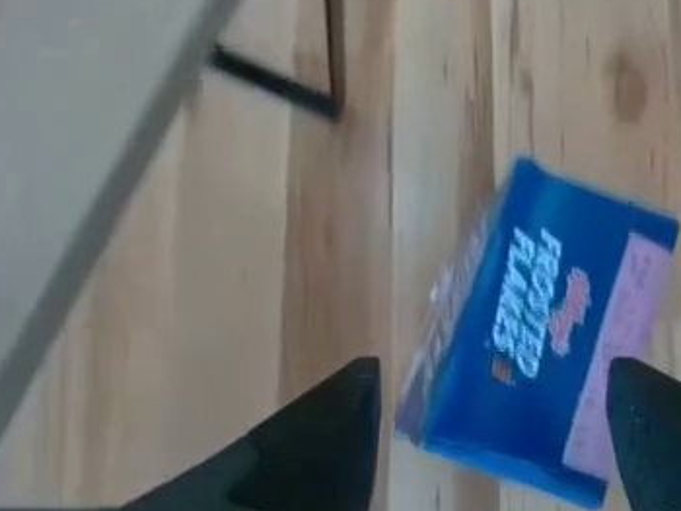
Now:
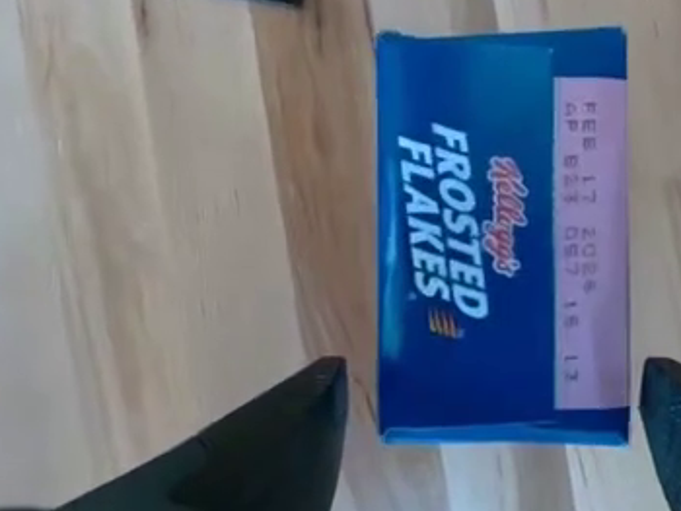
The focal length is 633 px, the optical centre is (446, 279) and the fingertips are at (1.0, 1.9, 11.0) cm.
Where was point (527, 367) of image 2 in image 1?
[550, 425]
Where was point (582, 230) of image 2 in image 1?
[616, 345]
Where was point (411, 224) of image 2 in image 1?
[503, 290]
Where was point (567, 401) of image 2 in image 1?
[570, 459]
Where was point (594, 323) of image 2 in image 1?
[604, 410]
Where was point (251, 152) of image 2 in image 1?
[268, 232]
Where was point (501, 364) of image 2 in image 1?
[532, 415]
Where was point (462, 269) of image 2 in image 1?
[528, 336]
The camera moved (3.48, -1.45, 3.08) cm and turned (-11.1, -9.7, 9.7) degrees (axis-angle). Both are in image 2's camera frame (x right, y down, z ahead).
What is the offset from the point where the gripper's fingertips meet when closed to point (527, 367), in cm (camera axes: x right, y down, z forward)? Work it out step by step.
Match in image 1: (550, 425)
Lens distortion: small
With the camera's turn undone = (550, 425) rotated by (11.1, 9.7, -9.7) degrees = (674, 275)
Parallax in x = 674 - 527 = 147 px
Pixels from centre = 674 - 446 = 228 px
Depth = (focal length * move right - pixels from centre * move ahead) / parallax = (633 * 3.48 - 228 * 3.08) / 147 = (2202.84 - 702.24) / 147 = 1500.6 / 147 = 10.2 cm
Right of the camera = (x - centre x) * depth / focal length = (527 - 446) * 10.2 / 633 = 1.3 cm
Down from the camera = (y - centre y) * depth / focal length = (367 - 279) * 10.2 / 633 = 1.4 cm
From the fingertips = (right, down, depth) - fingertips = (1.3, 1.4, 10.2) - (1.0, 1.9, 11.0) = (0.3, -0.5, -0.8) cm
If I closed now, would that point be between the fingertips? yes
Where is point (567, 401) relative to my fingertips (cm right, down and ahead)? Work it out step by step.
Match in image 1: (570, 459)
Lens distortion: small
With the camera's turn undone = (570, 459) rotated by (11.1, 9.7, -9.7) degrees = (699, 305)
Parallax in x = 699 - 567 = 132 px
Pixels from centre = 699 - 446 = 253 px
Depth = (focal length * move right - pixels from centre * move ahead) / parallax = (633 * 3.48 - 253 * 3.08) / 132 = (2202.84 - 779.24) / 132 = 1423.6 / 132 = 10.8 cm
Right of the camera = (x - centre x) * depth / focal length = (567 - 446) * 10.8 / 633 = 2.1 cm
Down from the camera = (y - centre y) * depth / focal length = (401 - 279) * 10.8 / 633 = 2.1 cm
From the fingertips = (right, down, depth) - fingertips = (2.1, 2.1, 10.8) - (1.0, 1.9, 11.0) = (1.1, 0.2, -0.2) cm
If I closed now, would that point be between the fingertips? yes
